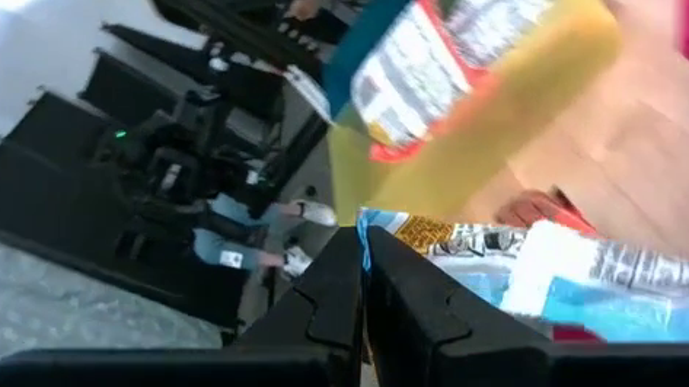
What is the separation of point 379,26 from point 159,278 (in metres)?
2.621

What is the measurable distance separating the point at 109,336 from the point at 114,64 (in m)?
2.189

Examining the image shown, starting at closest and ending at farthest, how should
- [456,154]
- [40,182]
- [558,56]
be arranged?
[558,56] → [456,154] → [40,182]

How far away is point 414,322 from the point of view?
70 millimetres

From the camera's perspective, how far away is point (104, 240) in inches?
109.89

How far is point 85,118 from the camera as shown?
10.887 ft

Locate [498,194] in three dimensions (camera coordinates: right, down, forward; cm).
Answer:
(11.6, 0.0, 36.5)

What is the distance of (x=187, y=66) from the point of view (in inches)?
145.53

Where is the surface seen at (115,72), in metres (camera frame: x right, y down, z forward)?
(-1.765, -0.938, 3.544)

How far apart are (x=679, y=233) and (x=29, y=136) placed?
11.614 ft

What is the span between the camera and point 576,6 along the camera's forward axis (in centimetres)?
30.1

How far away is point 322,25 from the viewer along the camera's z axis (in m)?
1.723

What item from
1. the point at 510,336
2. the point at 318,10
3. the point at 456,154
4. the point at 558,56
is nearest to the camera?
the point at 510,336

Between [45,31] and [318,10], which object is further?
[45,31]

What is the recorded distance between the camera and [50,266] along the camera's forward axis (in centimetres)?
249.4

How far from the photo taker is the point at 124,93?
3568 millimetres

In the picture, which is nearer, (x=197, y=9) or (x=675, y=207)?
(x=675, y=207)

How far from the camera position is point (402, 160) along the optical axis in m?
0.382

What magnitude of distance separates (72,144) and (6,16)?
1206 mm

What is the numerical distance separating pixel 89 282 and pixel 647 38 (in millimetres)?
2826

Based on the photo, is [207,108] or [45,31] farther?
[45,31]

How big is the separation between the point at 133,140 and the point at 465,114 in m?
0.532

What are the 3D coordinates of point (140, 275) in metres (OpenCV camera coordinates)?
(-1.217, 0.489, 2.802)
